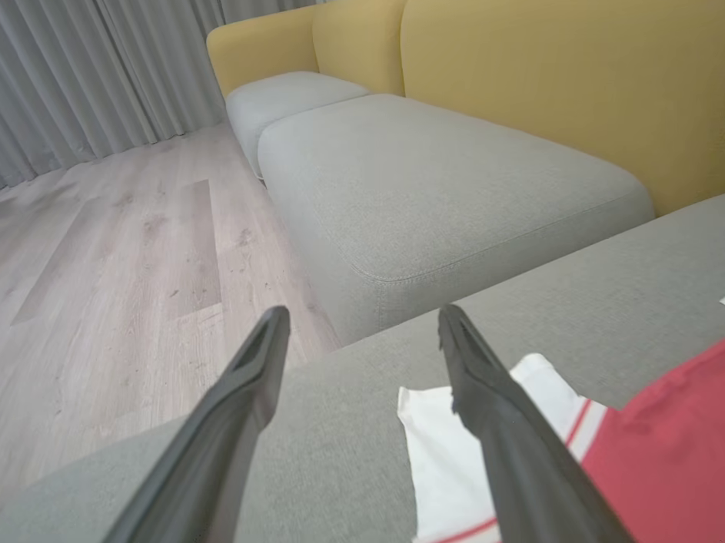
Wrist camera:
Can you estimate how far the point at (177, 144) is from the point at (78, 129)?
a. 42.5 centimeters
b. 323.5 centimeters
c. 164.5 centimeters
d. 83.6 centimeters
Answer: d
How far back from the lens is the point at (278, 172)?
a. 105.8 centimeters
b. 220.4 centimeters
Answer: a
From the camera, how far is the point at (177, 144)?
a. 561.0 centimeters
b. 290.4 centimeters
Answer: b
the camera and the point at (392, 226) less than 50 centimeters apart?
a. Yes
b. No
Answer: b
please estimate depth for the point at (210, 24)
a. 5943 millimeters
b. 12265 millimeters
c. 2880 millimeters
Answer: c
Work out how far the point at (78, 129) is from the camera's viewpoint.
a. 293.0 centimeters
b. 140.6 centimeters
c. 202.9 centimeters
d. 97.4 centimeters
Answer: a
